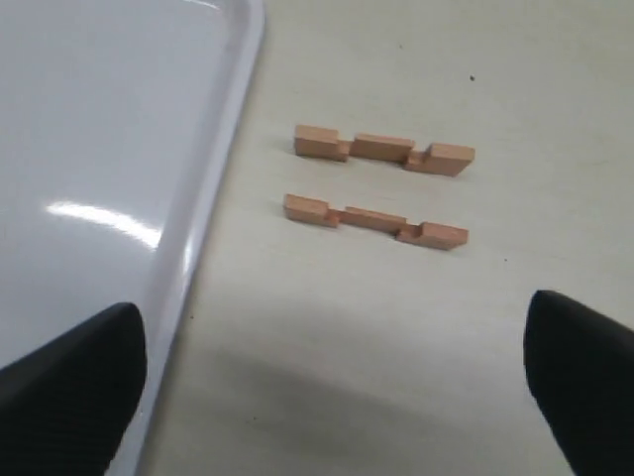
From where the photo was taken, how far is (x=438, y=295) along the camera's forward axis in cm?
21.4

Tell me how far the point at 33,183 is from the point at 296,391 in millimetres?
145

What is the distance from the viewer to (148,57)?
0.232 metres

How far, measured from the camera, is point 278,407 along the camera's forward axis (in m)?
0.201

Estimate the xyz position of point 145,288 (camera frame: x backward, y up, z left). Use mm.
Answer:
(-208, -30, 72)

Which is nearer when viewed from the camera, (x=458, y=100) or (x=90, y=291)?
(x=90, y=291)

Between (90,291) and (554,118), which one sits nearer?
(90,291)

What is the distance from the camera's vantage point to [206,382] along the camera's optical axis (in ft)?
0.664

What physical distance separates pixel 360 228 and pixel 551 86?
11.8 cm

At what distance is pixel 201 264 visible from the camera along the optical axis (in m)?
0.212

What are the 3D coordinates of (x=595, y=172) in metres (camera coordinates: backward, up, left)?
(-0.230, 0.022, -0.131)

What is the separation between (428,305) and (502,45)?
13.5cm

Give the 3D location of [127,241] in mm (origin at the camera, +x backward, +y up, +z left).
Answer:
(-212, -10, 82)

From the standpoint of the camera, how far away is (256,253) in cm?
21.5

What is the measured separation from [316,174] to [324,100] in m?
0.037

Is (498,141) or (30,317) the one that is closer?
(30,317)

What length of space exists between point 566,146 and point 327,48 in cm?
12.3

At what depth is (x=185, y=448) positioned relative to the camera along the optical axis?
19.7cm

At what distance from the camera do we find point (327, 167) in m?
0.225

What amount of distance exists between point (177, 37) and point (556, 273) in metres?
0.206

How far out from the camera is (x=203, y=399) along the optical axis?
0.201 m
